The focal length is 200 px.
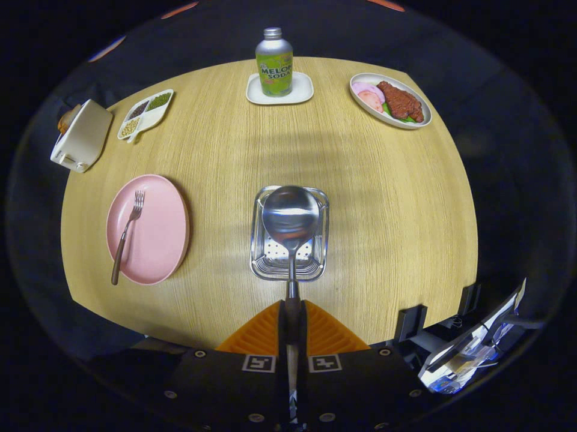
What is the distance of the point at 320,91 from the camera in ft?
1.091

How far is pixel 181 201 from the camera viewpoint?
265 millimetres

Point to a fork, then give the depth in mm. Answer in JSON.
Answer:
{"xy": [125, 235], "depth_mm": 277}

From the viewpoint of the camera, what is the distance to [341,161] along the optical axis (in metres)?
0.306

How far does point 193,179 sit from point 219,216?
93 mm

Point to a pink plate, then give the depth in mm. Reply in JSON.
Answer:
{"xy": [159, 234], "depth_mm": 283}

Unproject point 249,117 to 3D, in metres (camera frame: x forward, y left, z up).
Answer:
(0.323, 0.075, 0.212)

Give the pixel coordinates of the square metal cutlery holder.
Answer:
(259,263)

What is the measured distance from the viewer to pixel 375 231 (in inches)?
11.27

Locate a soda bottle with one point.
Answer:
(274, 62)

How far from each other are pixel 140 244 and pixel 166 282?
0.094m

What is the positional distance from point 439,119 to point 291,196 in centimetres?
49.0

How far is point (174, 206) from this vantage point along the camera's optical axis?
0.937 feet

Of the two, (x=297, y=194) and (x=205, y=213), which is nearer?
(x=297, y=194)

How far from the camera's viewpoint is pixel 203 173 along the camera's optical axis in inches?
11.96

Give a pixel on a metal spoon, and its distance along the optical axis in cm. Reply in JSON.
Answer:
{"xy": [290, 215], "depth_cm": 14.9}

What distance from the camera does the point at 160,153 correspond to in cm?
31.3

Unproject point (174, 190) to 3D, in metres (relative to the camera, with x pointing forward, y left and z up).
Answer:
(0.280, 0.186, 0.049)

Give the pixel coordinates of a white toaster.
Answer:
(82,137)

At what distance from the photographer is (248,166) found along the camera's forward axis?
12.01 inches

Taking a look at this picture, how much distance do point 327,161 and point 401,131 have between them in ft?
0.625

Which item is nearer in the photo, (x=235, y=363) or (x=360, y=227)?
(x=235, y=363)

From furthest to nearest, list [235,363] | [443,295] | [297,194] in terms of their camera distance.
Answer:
[443,295], [297,194], [235,363]
